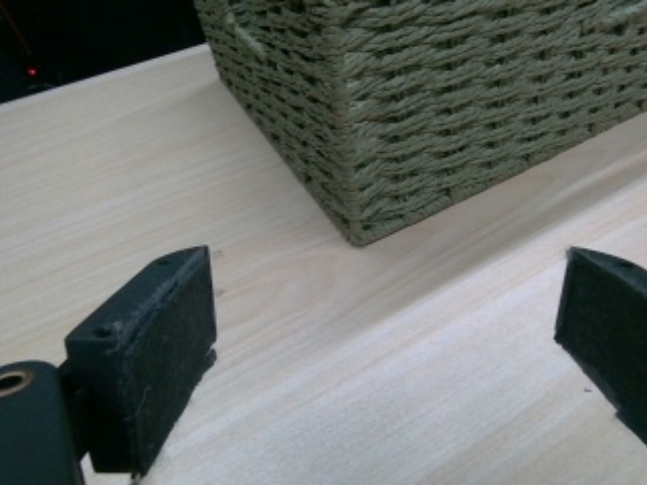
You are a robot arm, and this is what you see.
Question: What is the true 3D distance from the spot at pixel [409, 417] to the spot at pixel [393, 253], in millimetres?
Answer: roughly 84 millimetres

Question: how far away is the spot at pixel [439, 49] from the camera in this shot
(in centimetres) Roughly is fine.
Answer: Its depth is about 18 centimetres.

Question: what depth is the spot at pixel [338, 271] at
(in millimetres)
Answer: 219 millimetres from the camera.

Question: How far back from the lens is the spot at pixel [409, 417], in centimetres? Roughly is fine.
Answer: 16 centimetres from the camera.

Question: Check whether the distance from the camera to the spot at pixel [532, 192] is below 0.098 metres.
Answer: nope

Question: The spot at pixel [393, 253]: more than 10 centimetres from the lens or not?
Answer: yep

